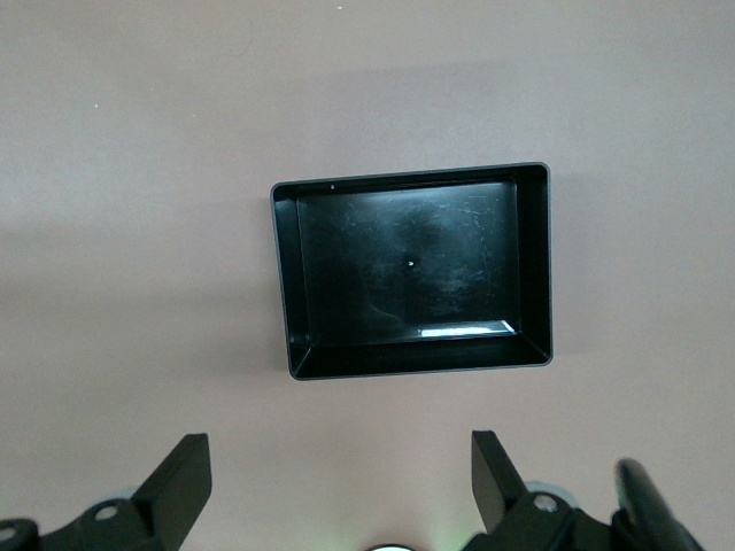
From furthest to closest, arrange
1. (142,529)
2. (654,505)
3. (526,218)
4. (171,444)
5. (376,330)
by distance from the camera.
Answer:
(171,444)
(376,330)
(526,218)
(654,505)
(142,529)

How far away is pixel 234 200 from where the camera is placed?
2.059 ft

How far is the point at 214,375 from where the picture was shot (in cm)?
66.9

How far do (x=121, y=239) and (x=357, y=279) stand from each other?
13.74 inches

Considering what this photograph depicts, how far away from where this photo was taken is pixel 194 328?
2.160 feet

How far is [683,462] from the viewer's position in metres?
0.658

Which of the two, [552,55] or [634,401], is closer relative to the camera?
[552,55]

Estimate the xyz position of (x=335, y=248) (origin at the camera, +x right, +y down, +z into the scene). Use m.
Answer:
(-0.049, -0.041, 0.630)

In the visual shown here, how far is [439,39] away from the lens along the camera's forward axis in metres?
0.584

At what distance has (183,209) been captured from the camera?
0.632 metres

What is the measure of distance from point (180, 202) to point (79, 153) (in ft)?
0.521

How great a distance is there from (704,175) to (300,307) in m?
0.577

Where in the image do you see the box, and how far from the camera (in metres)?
(414,271), 0.631 metres

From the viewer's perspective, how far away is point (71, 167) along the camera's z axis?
62.8 centimetres

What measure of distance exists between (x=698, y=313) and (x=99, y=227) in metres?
0.868

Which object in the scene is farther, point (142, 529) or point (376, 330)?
point (376, 330)

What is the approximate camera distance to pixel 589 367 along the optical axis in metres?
0.643

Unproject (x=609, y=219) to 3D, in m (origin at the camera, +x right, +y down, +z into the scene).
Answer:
(0.330, -0.080, 0.610)
